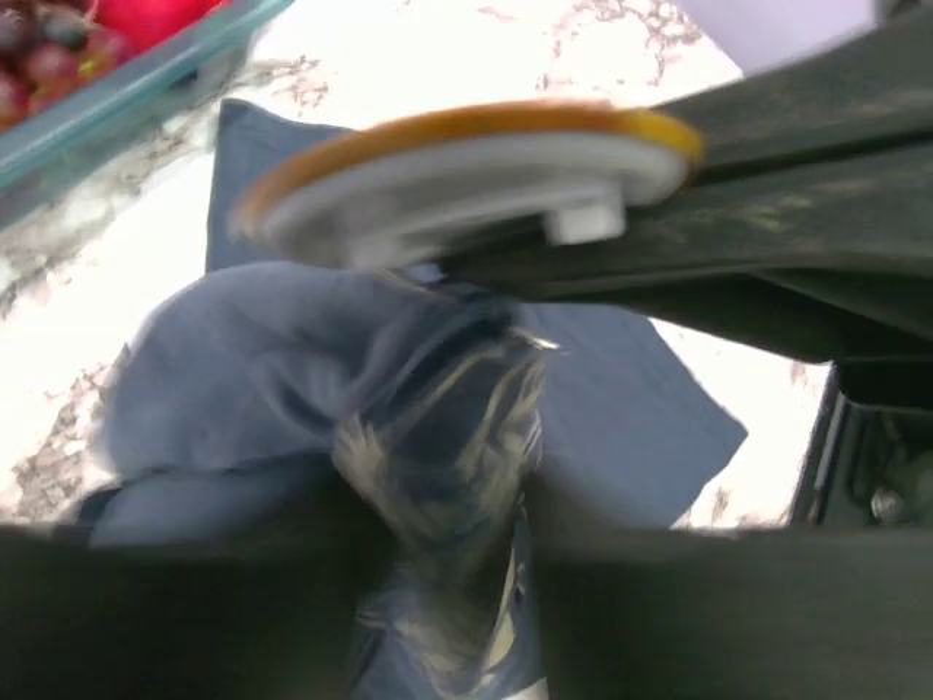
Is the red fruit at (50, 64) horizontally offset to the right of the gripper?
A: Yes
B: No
B
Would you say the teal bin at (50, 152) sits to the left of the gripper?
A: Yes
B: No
A
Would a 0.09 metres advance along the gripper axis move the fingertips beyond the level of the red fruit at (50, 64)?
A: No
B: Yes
A
